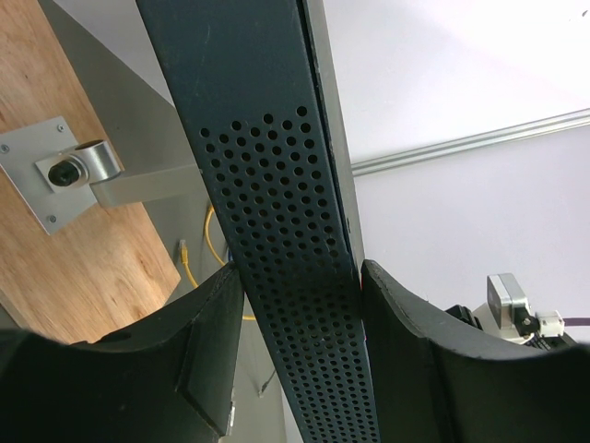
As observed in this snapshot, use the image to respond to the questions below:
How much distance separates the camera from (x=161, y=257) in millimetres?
524

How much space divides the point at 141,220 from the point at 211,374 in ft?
1.48

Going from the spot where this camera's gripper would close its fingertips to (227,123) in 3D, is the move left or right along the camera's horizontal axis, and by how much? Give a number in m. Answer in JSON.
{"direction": "left", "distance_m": 0.022}

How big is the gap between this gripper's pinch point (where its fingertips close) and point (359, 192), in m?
0.89

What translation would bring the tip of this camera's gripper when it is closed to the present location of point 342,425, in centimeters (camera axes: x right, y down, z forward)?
(2.0, 7.9, 2.4)

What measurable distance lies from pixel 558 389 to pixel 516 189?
1.03 metres

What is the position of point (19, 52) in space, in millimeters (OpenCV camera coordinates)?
(-285, -173, 363)

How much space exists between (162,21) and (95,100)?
1.480 feet

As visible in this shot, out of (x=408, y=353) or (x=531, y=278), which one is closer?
(x=408, y=353)

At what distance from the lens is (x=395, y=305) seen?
0.10m

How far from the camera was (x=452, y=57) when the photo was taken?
25.61 inches

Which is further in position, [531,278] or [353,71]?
[531,278]

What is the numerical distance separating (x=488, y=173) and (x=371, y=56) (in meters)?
0.51

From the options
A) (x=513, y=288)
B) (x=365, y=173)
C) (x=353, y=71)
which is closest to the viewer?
(x=513, y=288)

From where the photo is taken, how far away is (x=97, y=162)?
1.144 ft

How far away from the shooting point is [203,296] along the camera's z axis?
0.10 metres

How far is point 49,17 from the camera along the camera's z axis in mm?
422

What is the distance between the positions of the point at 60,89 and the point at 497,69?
0.74m

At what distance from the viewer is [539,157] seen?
91.3cm

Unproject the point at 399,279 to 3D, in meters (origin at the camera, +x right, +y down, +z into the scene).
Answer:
(0.260, 0.148, 0.935)

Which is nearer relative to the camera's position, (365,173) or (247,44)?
(247,44)

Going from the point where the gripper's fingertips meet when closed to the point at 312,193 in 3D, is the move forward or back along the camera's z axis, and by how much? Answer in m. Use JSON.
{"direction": "back", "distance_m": 0.034}

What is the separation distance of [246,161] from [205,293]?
4.2 cm

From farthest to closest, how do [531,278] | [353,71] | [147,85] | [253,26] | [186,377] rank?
1. [531,278]
2. [353,71]
3. [147,85]
4. [253,26]
5. [186,377]

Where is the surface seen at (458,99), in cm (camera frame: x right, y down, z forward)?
(34.8, -26.9, 78.2)

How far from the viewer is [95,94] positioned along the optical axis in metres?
0.47

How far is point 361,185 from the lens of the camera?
1018mm
